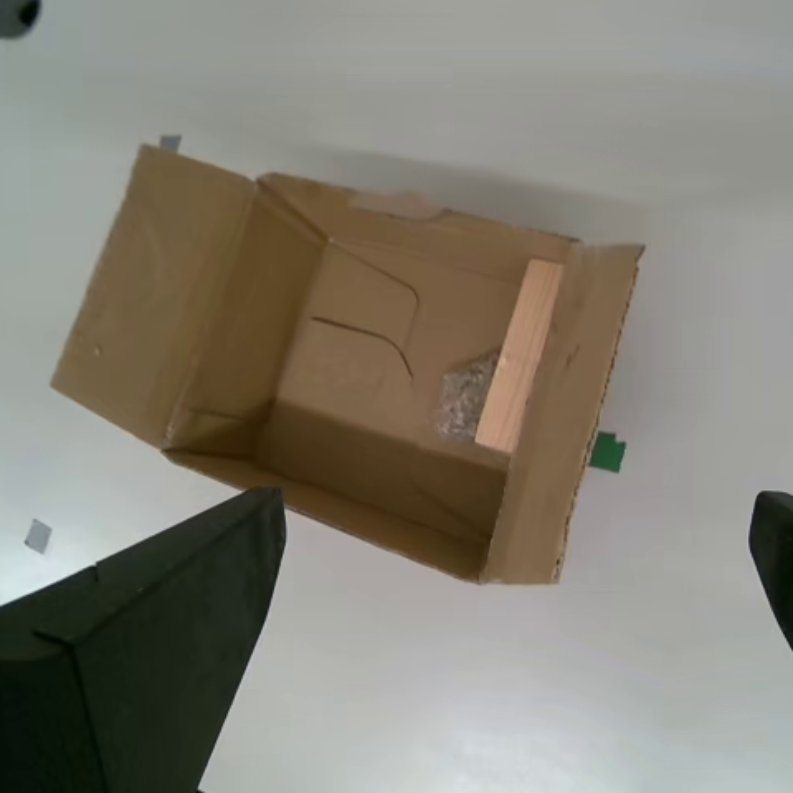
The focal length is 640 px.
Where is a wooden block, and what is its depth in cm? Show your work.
Position in the image: (531, 318)
Opposite edges: (493, 448), (546, 261)
Span in the image = √((546 − 493)² + (448 − 261)²) = 194 px
Physical span ≈ 12.6 cm
Depth = focal length × physical span ÷ span in the image = 640 × 12.6 ÷ 194 = 41.6 cm
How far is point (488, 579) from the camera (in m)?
0.345
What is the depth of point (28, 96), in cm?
66.9
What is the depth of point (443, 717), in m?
0.463
